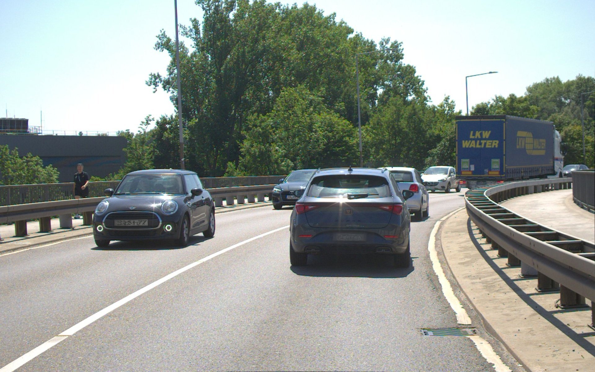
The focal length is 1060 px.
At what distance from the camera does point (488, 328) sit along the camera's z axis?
9800mm

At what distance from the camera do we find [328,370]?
25.5 feet

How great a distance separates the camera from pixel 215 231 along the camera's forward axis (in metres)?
23.6

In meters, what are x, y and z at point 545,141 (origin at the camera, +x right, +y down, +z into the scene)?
(14.16, -2.28, 60.10)

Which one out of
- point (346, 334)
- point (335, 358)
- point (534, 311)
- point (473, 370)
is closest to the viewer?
point (473, 370)

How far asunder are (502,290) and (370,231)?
8.71 feet

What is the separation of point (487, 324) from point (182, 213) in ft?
33.8

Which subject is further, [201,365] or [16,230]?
[16,230]

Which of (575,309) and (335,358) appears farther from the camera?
(575,309)

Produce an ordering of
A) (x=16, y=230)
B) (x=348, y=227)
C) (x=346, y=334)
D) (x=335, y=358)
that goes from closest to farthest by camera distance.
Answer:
(x=335, y=358)
(x=346, y=334)
(x=348, y=227)
(x=16, y=230)

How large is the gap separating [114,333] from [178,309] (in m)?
1.48

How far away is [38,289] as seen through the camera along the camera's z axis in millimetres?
13164

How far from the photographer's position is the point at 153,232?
767 inches

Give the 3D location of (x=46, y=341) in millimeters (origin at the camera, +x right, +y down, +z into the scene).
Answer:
(-2156, 1373, 9206)

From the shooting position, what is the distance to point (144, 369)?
7991mm

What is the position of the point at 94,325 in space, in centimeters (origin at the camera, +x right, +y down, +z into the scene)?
(-191, 136, 1009)

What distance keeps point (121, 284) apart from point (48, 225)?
41.6 feet

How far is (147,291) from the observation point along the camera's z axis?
12.8 metres

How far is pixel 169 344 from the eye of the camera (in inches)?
353

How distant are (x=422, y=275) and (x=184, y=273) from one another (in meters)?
3.26

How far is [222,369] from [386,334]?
6.65ft

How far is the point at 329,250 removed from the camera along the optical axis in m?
14.1

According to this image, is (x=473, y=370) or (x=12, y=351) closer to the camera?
(x=473, y=370)
